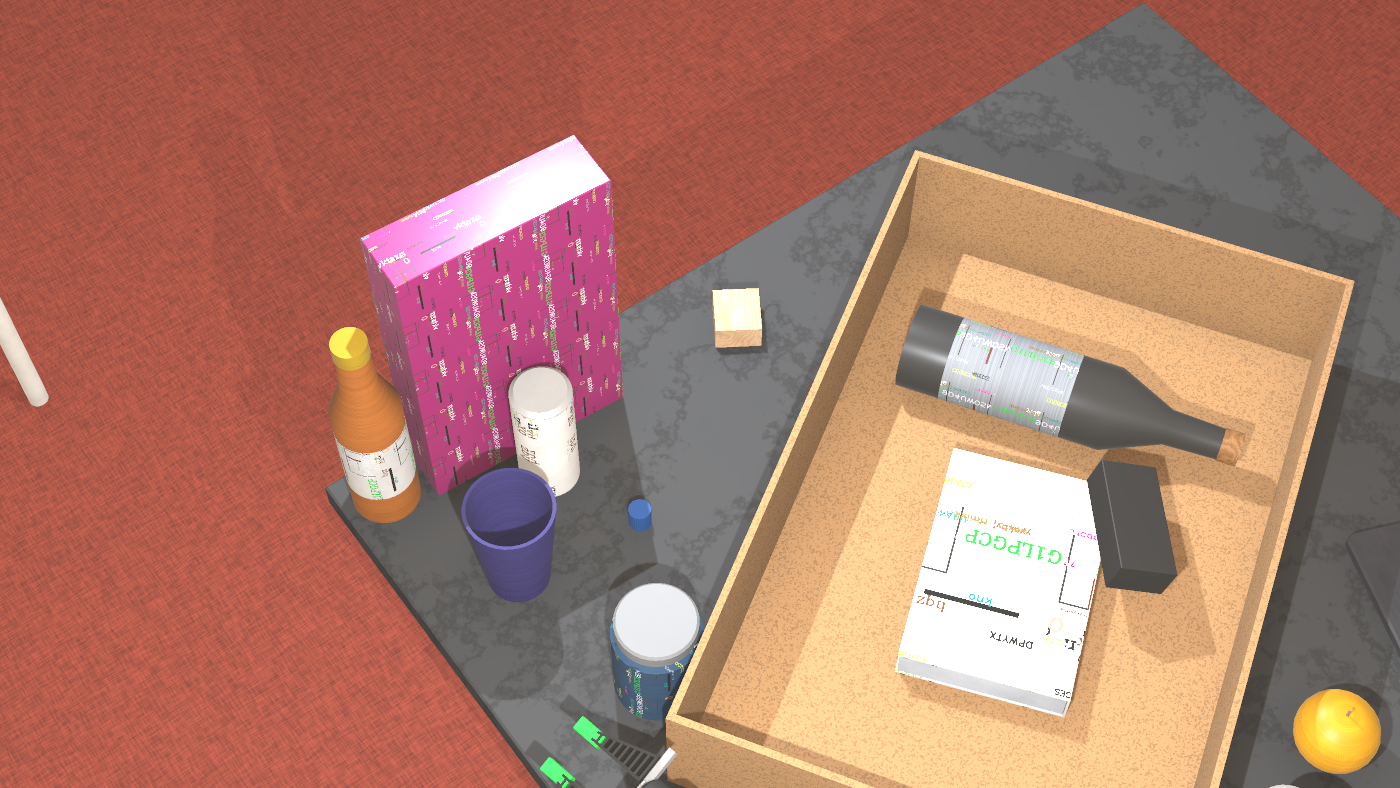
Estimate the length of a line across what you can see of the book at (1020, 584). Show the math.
Actual size ≈ 14.1 cm
Edges: (924, 558), (1090, 603)
Apparent size = sqrt((1090 - 924)^2 + (603 - 558)^2) = 172 px
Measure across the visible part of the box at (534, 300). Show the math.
Actual size ≈ 20.5 cm
Edges: (390, 371), (615, 261)
Apparent size = sqrt((615 - 390)^2 + (371 - 261)^2) = 250 px
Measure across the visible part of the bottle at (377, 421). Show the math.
Actual size ≈ 5.9 cm
Edges: (333, 433), (404, 415)
Apparent size = sqrt((404 - 333)^2 + (433 - 415)^2) = 73 px
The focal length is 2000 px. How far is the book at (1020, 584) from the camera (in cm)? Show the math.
Depth = focal length * actual size / apparent size = 2000 * 14.1 / 172 = 164.0 cm
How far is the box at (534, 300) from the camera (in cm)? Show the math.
Depth = focal length * actual size / apparent size = 2000 * 20.5 / 250 = 164.0 cm
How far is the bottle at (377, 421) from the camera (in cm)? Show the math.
Depth = focal length * actual size / apparent size = 2000 * 5.9 / 73 = 161.6 cm
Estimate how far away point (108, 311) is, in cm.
300.0
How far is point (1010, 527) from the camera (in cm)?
169.4
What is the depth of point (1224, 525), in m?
1.731
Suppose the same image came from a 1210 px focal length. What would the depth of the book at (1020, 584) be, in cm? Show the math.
Depth = focal length * actual size / apparent size = 1210 * 14.1 / 172 = 99.2 cm
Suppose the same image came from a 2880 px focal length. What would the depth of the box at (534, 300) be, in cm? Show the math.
Depth = focal length * actual size / apparent size = 2880 * 20.5 / 250 = 236.2 cm
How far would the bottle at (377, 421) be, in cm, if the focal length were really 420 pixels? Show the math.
Depth = focal length * actual size / apparent size = 420 * 5.9 / 73 = 33.9 cm
